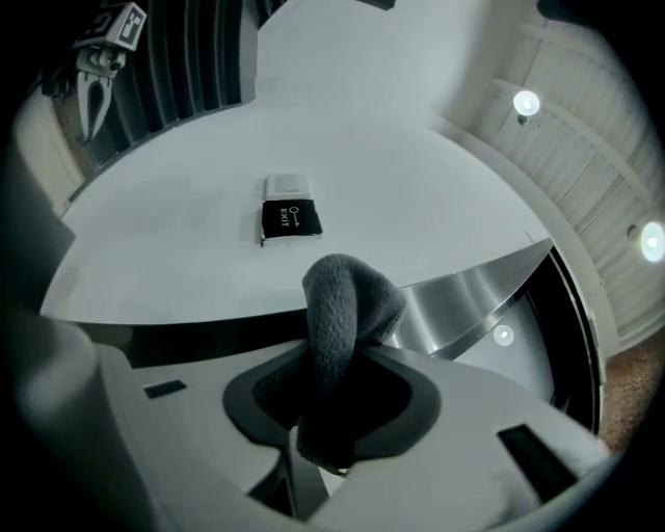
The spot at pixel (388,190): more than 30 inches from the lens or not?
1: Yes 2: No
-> 2
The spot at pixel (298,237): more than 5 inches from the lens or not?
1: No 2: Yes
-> 2
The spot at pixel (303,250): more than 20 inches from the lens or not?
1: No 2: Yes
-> 1
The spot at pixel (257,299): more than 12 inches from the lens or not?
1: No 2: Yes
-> 1
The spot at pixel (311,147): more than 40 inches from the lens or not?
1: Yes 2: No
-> 2
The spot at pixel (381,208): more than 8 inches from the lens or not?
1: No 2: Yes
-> 2
